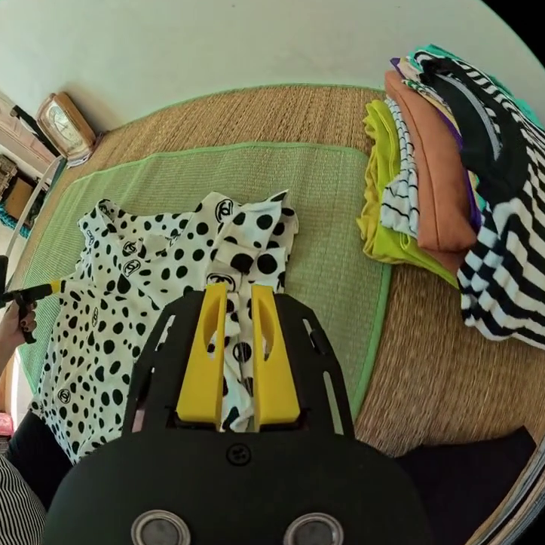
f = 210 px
Which of point (x=265, y=163) and point (x=376, y=198) is at the greater distance from the camera?
Measured from the camera, the farther of point (x=265, y=163) and point (x=376, y=198) is point (x=265, y=163).
Which one is closer up, point (x=424, y=228) or point (x=97, y=438)?
Between point (x=424, y=228) and point (x=97, y=438), the lens is nearest to point (x=424, y=228).
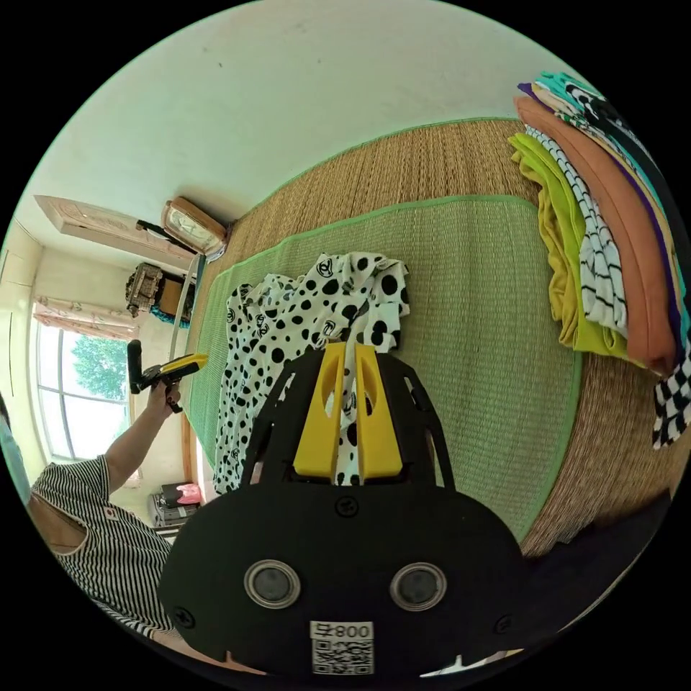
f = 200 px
Which of point (x=402, y=305) and point (x=232, y=272) is at the greater distance from the camera?
Measured from the camera, the farther of point (x=402, y=305) and point (x=232, y=272) is point (x=232, y=272).
Which one is closer up, point (x=411, y=270) or point (x=255, y=286)?
Between point (x=411, y=270) and point (x=255, y=286), the lens is nearest to point (x=411, y=270).
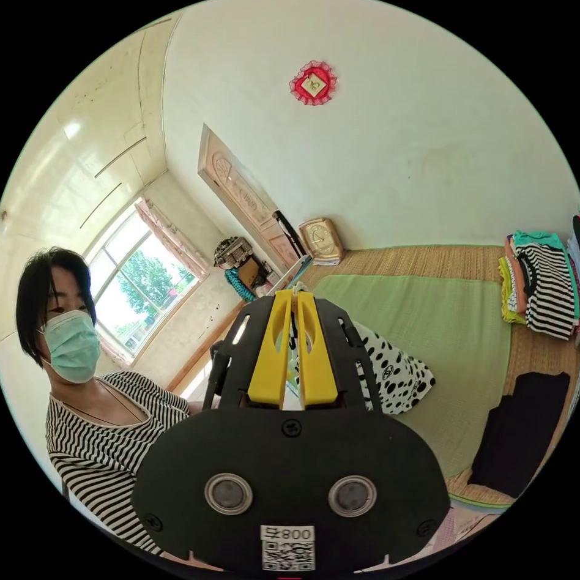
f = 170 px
Which of point (x=155, y=275) and point (x=239, y=213) is at the greater distance from the camera?
Measured from the camera, the farther of point (x=155, y=275) and point (x=239, y=213) is point (x=155, y=275).
Which one is closer up, point (x=267, y=171) or point (x=177, y=382)?
Between point (x=267, y=171) and point (x=177, y=382), the lens is nearest to point (x=267, y=171).
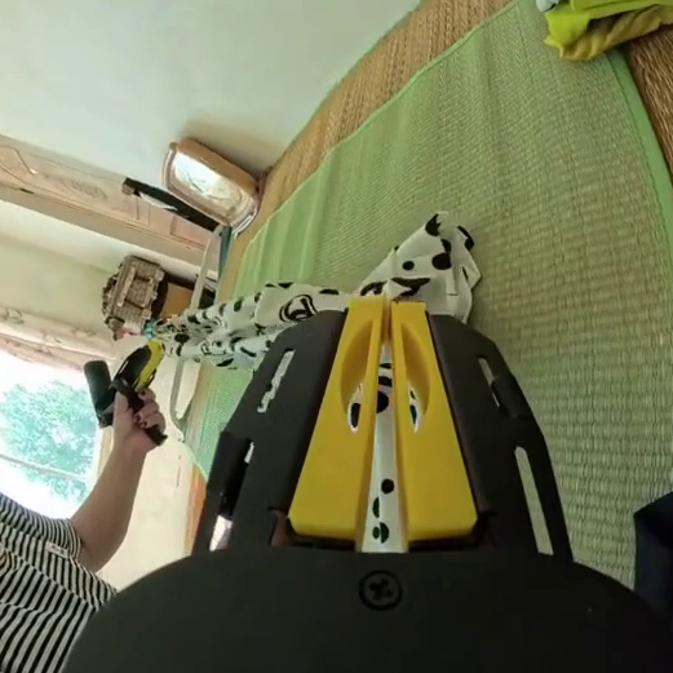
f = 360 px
Which of point (x=580, y=380) and point (x=527, y=167) is at the greater distance from the camera?
Measured from the camera, the farther of point (x=580, y=380) and point (x=527, y=167) is point (x=527, y=167).
Which one is closer up, point (x=151, y=282) or point (x=597, y=109)?
Between point (x=151, y=282) and point (x=597, y=109), the lens is nearest to point (x=597, y=109).
